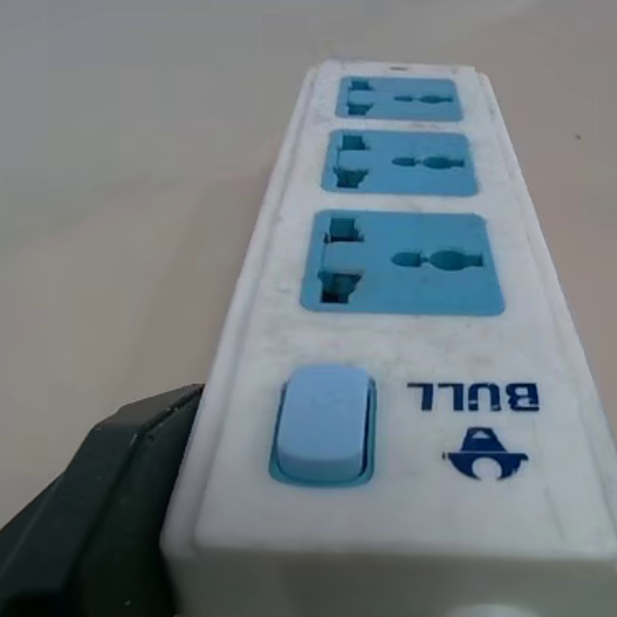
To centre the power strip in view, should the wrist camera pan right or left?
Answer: Right
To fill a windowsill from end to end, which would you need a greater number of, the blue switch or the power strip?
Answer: The blue switch
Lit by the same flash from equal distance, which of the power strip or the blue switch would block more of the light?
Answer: The power strip
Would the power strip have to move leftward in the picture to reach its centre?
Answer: Yes
